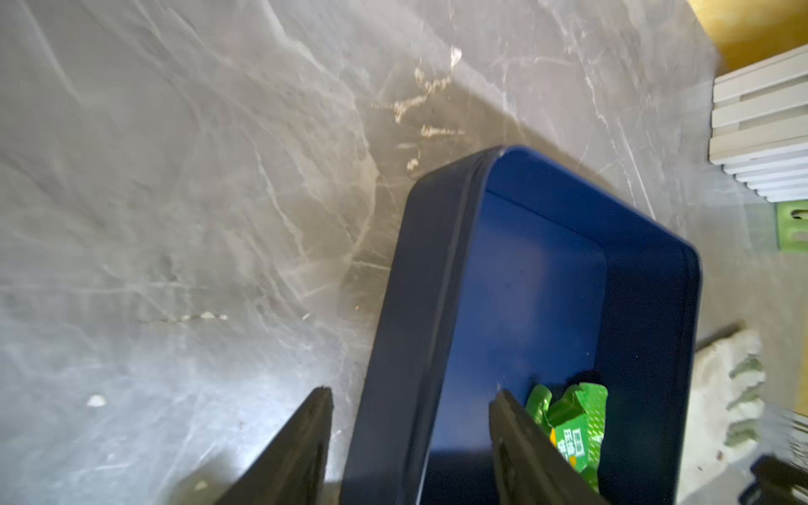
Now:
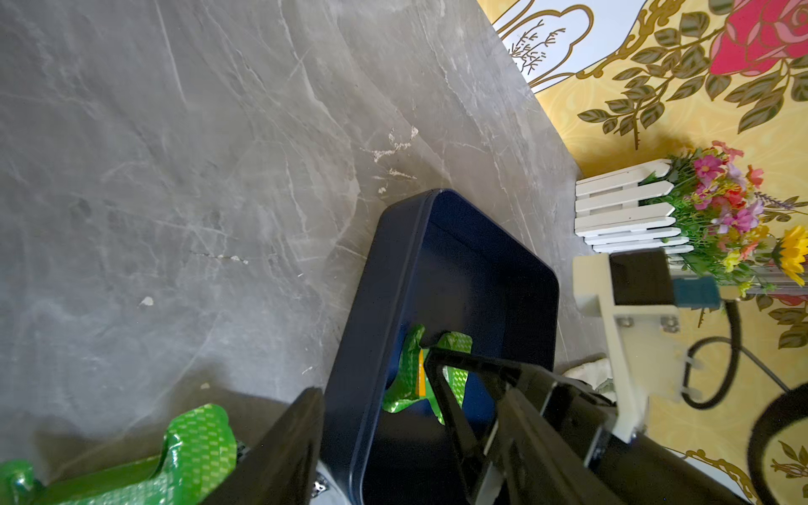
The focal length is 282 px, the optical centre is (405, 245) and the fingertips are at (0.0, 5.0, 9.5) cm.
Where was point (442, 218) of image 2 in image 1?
[505, 186]
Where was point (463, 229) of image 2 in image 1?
[537, 196]
